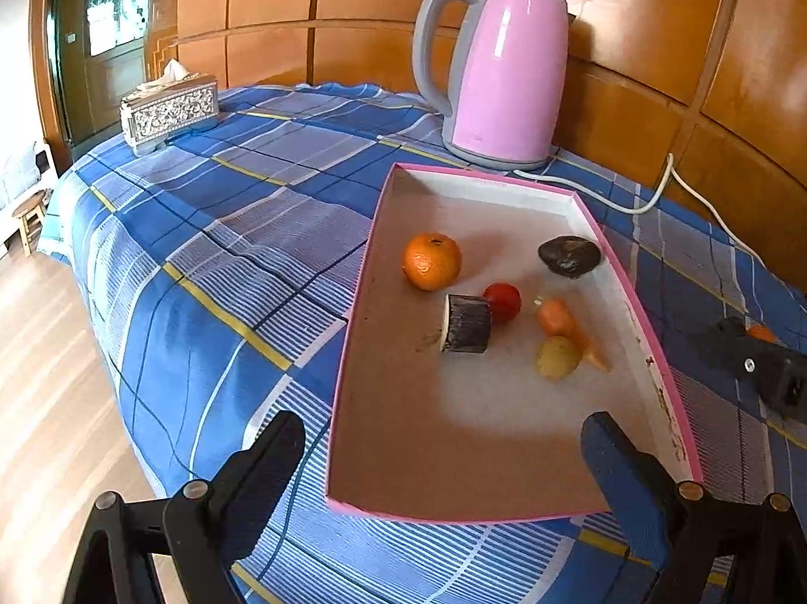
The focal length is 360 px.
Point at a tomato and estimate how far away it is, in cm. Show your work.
Location: (502, 302)
Opposite edges: (496, 282), (512, 320)
Size in the image = √((512 - 496)² + (320 - 282)²) = 41 px
Real size ≈ 2.6 cm
Distance = focal length × real size / size in the image = 360 × 2.6 / 41 = 22.8 cm
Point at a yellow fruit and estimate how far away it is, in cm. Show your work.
Location: (558, 355)
Opposite edges: (545, 377), (569, 340)
Size in the image = √((569 - 545)² + (377 - 340)²) = 44 px
Real size ≈ 2.6 cm
Distance = focal length × real size / size in the image = 360 × 2.6 / 44 = 21.3 cm
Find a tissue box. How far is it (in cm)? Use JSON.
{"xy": [168, 107], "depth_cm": 37.4}
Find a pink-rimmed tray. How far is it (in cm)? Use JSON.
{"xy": [475, 458], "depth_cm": 16.9}
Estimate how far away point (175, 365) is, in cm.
19.6
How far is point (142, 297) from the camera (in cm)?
21.6
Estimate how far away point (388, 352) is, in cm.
20.6
